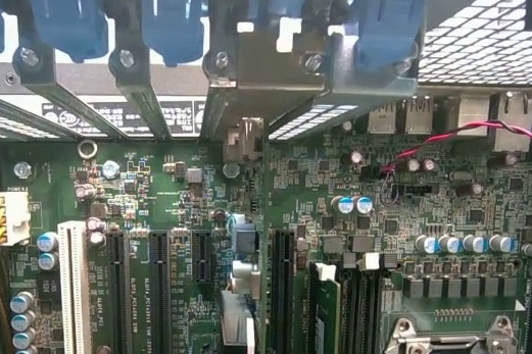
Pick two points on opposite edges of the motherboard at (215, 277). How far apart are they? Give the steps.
Physical size ≈ 27.4 cm
Edge pixels: (11, 265), (530, 297)
Size in pixels = √((530 - 11)² + (297 - 265)²) = 520 px
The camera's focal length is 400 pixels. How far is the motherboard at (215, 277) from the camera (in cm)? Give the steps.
Depth = focal length × physical size / size in pixels = 400 × 27.4 / 520 = 21.1 cm
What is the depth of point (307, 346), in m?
0.21
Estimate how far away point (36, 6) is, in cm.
7.1
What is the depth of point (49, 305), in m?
0.20
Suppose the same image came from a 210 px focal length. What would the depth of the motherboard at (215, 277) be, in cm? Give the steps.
Depth = focal length × physical size / size in pixels = 210 × 27.4 / 520 = 11.1 cm
